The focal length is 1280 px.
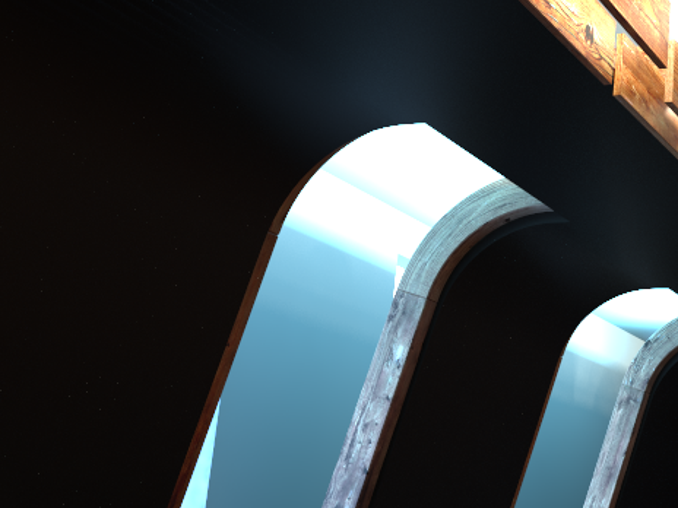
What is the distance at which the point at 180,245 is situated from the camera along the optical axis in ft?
15.1

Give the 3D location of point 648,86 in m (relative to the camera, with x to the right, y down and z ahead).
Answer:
(1.00, -0.54, 4.06)

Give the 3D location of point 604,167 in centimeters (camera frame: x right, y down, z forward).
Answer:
(105, -34, 501)

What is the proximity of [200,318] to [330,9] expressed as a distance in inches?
58.4

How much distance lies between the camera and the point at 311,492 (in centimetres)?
744

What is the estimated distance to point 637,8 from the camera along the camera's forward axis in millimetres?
3351

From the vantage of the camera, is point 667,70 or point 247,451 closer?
point 667,70

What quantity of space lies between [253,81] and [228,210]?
2.00 ft

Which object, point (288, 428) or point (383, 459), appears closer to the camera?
point (383, 459)

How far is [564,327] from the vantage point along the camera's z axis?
7.35 m

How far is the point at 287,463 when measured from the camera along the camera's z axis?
7.23m

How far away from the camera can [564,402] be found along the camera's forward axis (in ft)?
35.1

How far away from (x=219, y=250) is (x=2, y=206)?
1.03 m

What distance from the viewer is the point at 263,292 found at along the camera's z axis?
23.1 feet

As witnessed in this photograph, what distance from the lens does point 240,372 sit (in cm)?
687

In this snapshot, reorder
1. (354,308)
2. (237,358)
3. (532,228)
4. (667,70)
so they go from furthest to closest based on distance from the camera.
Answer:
1. (354,308)
2. (237,358)
3. (532,228)
4. (667,70)

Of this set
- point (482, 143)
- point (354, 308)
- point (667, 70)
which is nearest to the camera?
point (667, 70)

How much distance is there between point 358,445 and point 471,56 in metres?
2.65

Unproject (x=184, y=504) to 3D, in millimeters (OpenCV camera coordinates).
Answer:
(-770, 1262, 6687)

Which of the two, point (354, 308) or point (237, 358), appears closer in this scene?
point (237, 358)

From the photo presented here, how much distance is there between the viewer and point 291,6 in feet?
12.5

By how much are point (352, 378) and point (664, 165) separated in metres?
3.34

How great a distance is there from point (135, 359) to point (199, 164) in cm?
72
